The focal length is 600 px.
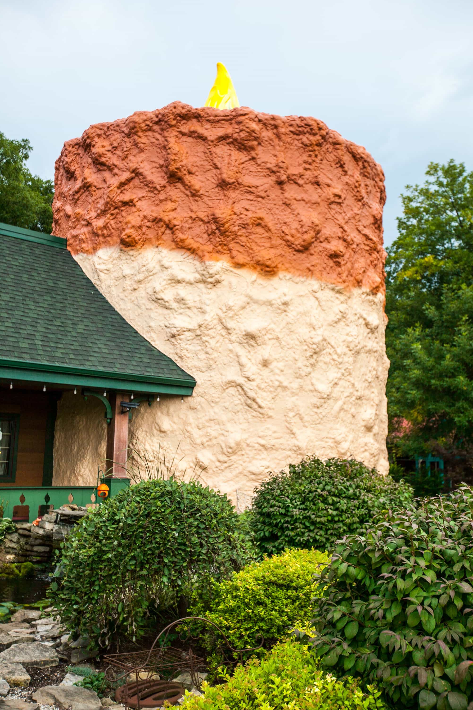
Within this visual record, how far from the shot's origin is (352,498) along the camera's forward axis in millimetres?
8306

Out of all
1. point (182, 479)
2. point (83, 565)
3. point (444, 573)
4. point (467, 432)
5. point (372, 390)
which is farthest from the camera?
point (467, 432)

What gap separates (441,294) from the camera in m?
22.4

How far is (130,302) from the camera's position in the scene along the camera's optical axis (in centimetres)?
1194

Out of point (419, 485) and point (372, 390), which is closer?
point (372, 390)

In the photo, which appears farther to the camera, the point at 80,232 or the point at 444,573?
the point at 80,232

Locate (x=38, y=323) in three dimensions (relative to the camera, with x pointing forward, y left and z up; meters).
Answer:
(10.42, 3.46, 0.54)

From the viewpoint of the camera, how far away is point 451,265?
20.7m

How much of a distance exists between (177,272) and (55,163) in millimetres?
5362

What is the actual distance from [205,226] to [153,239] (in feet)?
3.54

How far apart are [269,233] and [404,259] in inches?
549

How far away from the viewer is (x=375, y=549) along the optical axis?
3.39 m

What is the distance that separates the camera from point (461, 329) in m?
17.7

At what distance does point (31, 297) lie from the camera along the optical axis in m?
11.1

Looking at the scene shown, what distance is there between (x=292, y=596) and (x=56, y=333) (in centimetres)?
677

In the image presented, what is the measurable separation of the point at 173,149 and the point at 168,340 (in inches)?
147

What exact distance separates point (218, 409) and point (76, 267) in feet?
15.0

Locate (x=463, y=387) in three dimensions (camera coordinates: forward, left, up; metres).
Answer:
(17.05, -6.47, -0.93)

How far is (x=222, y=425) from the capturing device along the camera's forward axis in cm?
1087

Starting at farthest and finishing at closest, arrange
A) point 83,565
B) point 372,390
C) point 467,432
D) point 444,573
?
point 467,432 → point 372,390 → point 83,565 → point 444,573

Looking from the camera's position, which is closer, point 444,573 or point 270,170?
point 444,573

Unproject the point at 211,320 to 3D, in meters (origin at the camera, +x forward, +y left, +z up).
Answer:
(11.14, 0.46, 0.65)

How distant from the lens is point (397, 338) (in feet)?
73.5
